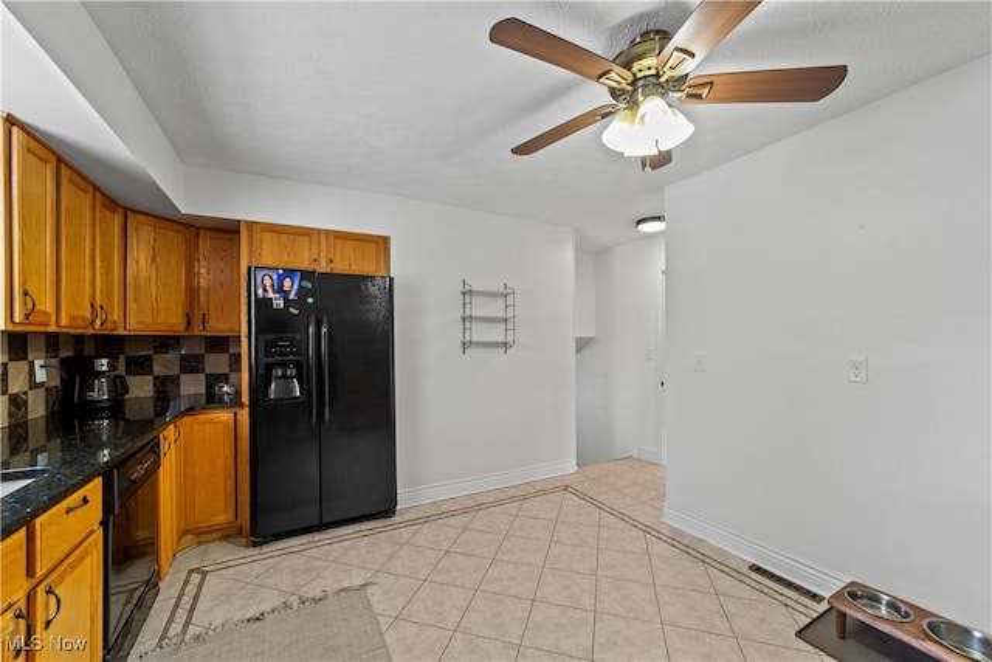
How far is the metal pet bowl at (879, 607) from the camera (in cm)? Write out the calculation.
Opposite edges: (845, 590), (913, 618)
True span ≈ 30.4 cm
Span in the image = √((913 − 845)² + (618 − 590)²) = 74 px
Focal length ≈ 450 px
Distance from the camera = focal length × true span ÷ span in the image = 450 × 30.4 ÷ 74 = 184.9 cm
